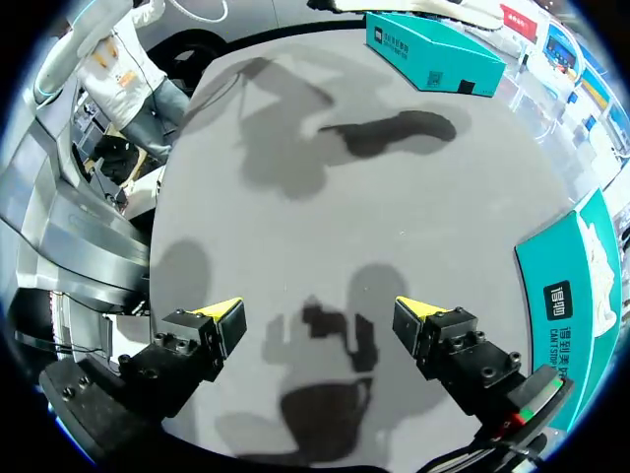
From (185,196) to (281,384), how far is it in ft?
1.14

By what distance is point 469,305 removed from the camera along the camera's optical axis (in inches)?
8.24

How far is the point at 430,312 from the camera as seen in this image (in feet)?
0.25

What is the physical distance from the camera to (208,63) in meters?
1.63

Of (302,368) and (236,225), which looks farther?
(236,225)

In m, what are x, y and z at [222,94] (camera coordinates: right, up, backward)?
(-0.267, 0.379, -0.460)

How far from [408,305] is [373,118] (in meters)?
0.36

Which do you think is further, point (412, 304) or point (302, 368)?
point (302, 368)

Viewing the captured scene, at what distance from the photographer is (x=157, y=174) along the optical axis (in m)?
0.68

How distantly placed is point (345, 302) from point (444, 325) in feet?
0.61

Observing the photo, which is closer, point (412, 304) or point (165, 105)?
point (412, 304)

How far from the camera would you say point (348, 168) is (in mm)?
307

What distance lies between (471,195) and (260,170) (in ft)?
1.15

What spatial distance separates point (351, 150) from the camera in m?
0.32

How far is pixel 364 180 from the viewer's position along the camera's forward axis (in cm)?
29.6

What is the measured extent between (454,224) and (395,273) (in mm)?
119

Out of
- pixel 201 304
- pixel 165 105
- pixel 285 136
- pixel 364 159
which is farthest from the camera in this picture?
pixel 165 105

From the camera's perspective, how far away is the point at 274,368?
0.21 meters

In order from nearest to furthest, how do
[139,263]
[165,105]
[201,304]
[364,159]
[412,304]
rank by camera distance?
[412,304], [201,304], [364,159], [139,263], [165,105]

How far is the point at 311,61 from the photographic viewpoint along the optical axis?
0.47 metres

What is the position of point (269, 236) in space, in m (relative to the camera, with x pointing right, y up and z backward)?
(-0.065, -0.013, -0.281)

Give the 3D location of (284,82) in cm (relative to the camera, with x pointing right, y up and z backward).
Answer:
(-8.2, 36.9, -43.4)

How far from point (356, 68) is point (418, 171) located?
0.37m
